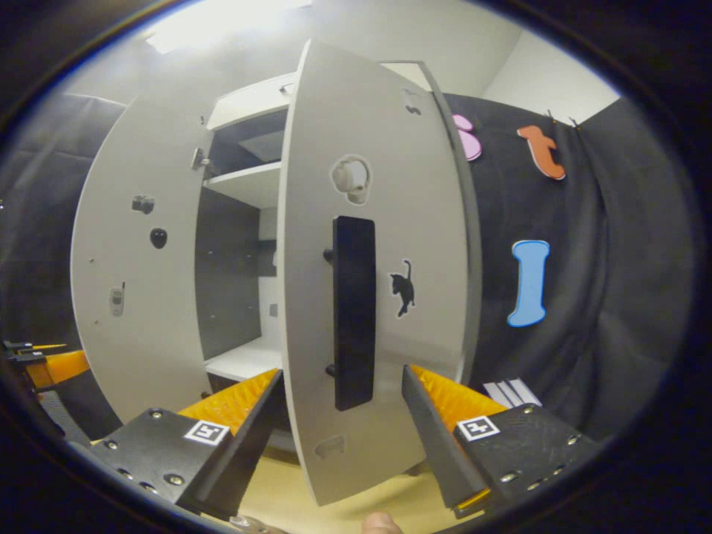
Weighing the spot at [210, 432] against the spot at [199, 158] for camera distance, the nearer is the spot at [210, 432].
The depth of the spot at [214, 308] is 46.7 centimetres.
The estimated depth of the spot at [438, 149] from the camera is 26.2 centimetres.
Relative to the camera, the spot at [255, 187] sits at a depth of 47.1 centimetres.
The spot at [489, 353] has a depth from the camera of 63.1 centimetres.
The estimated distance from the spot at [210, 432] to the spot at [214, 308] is 49.2 centimetres.
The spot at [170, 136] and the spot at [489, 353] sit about 104.4 centimetres from each other.
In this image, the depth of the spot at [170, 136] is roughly 27.3 centimetres.
